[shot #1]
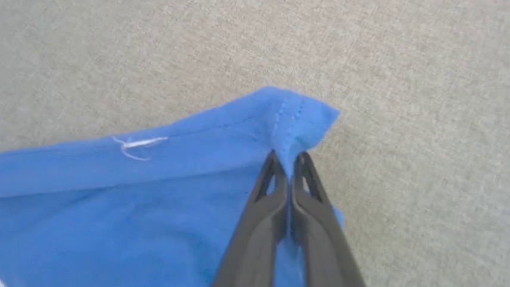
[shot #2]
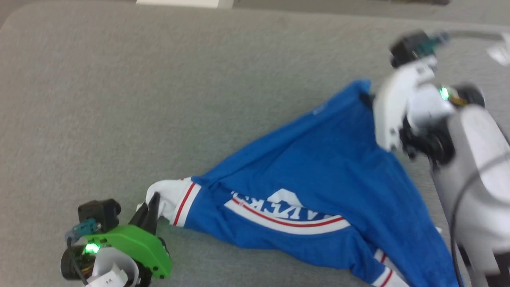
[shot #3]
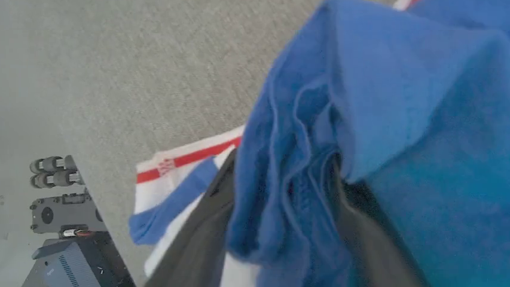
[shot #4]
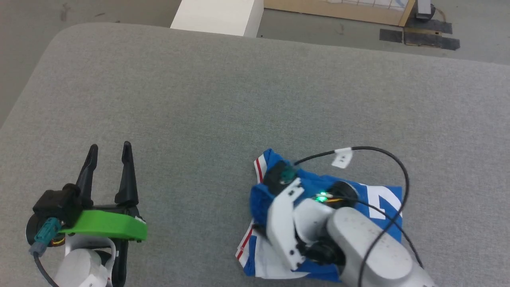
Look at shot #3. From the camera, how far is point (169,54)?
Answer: About 139mm
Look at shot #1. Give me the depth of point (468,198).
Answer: About 149mm
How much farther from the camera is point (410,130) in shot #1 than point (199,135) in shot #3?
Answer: 28mm
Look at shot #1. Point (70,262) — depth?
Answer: About 174mm
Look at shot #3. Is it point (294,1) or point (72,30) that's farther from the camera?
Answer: Point (72,30)
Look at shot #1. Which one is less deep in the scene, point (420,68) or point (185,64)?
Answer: Point (420,68)
